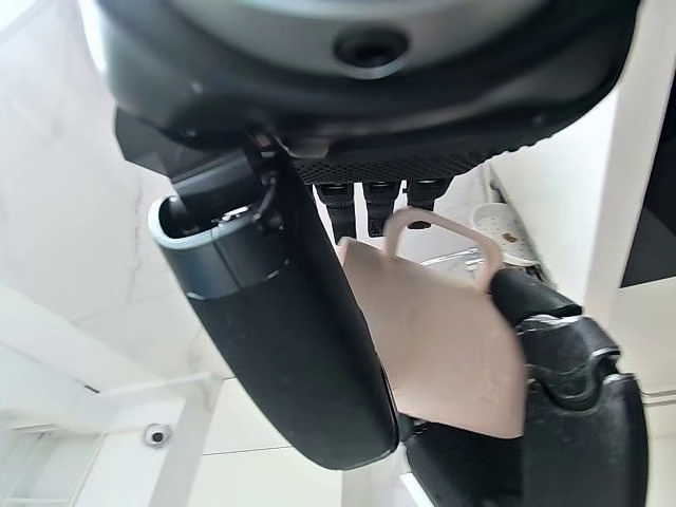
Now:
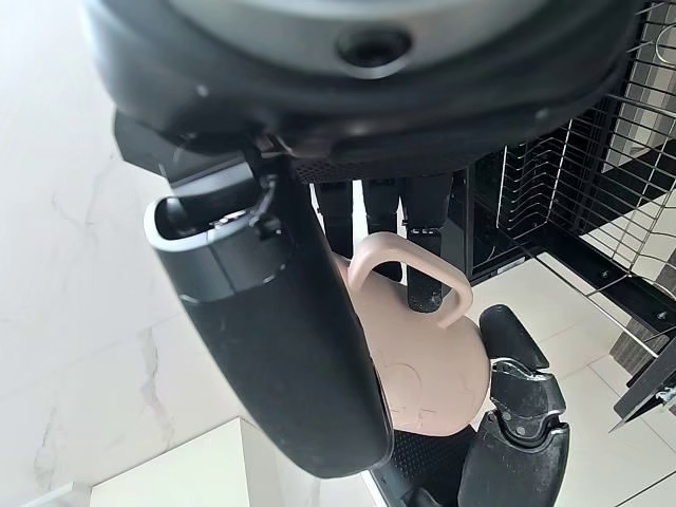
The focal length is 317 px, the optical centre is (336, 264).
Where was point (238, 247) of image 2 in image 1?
moved
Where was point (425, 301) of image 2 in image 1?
moved
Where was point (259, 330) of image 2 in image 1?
on the gripper
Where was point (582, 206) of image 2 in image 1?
out of view
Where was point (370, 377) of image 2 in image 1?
on the gripper
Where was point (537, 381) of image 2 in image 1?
moved
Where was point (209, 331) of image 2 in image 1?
on the gripper
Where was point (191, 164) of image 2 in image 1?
on the gripper
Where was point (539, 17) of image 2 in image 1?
on the gripper
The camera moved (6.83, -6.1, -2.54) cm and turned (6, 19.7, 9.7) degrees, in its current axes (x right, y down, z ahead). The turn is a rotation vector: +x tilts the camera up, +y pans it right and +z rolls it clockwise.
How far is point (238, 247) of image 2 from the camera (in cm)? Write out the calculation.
In image 1: it moved, so can't triangulate
Depth by eye ~ 6.0 cm
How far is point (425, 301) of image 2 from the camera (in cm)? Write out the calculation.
In image 1: it moved, so can't triangulate
Depth by eye ~ 15.3 cm
